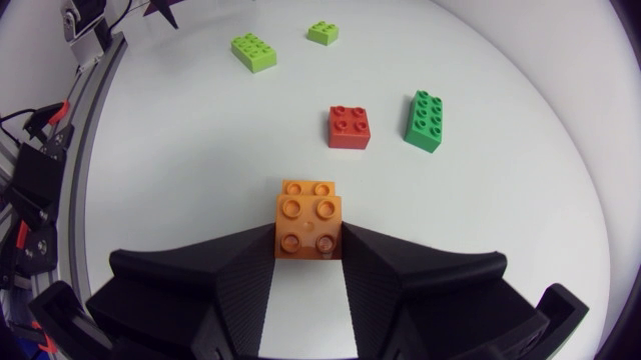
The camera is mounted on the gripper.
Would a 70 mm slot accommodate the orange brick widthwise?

Yes.

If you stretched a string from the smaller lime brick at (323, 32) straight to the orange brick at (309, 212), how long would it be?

I get 251 mm.

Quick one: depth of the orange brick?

About 111 mm.

